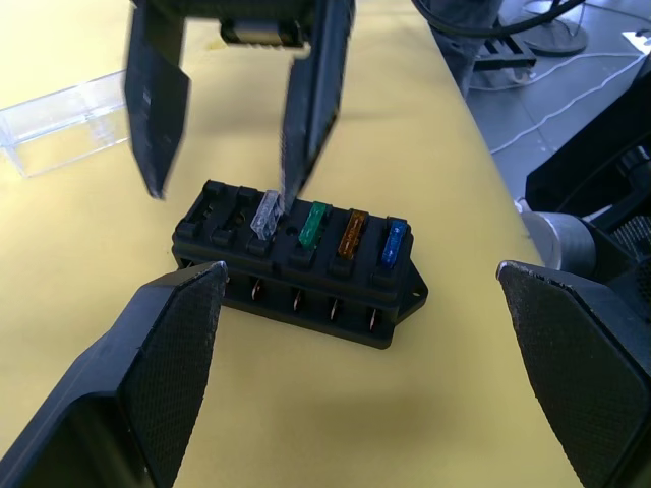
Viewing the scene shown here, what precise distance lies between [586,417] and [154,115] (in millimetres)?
154

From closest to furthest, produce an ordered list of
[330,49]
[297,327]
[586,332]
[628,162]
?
1. [586,332]
2. [330,49]
3. [297,327]
4. [628,162]

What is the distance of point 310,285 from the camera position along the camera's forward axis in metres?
0.150

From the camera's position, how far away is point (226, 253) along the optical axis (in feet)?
0.499

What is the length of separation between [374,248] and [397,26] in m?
0.256

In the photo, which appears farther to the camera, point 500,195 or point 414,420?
point 500,195

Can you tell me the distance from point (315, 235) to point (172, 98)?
7.7 cm

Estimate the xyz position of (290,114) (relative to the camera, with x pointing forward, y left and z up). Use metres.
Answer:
(0.133, 0.011, 0.043)

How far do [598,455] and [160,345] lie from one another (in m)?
0.075

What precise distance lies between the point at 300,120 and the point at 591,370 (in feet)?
0.338

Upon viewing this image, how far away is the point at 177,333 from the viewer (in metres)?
0.072

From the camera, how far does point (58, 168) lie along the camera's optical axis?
0.220 m

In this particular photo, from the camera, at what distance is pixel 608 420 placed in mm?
63

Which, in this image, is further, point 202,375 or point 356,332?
point 356,332

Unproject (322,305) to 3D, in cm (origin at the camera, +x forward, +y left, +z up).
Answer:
(15.6, 0.0, -2.4)

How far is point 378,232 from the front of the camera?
0.158 metres

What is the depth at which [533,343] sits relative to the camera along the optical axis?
86mm

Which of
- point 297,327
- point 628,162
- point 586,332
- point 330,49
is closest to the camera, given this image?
point 586,332

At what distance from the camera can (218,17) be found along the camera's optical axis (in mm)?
151

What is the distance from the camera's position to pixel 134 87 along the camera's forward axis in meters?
0.142

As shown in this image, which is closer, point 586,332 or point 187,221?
point 586,332

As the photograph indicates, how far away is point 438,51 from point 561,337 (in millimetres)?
288

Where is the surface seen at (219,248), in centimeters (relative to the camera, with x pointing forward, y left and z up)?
(15.3, 4.0, -0.2)
